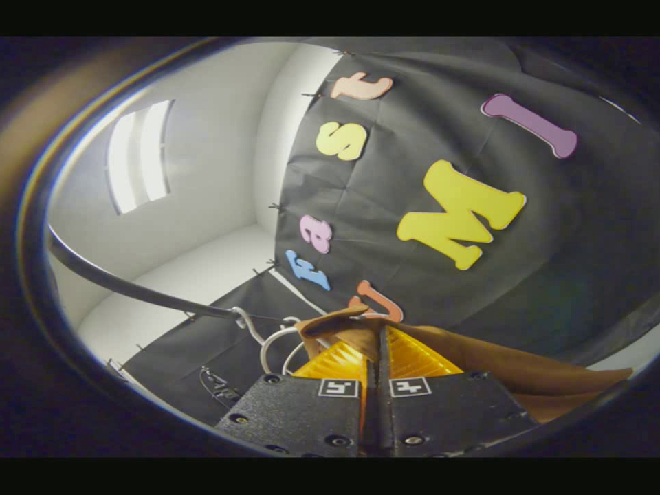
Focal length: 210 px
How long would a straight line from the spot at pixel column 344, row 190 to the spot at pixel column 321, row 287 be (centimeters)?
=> 71.3 cm
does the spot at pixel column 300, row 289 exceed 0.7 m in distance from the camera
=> Yes
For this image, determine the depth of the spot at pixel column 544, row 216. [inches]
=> 11.1 in
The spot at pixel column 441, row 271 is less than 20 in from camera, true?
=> No
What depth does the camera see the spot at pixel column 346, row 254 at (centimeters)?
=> 90.8 cm
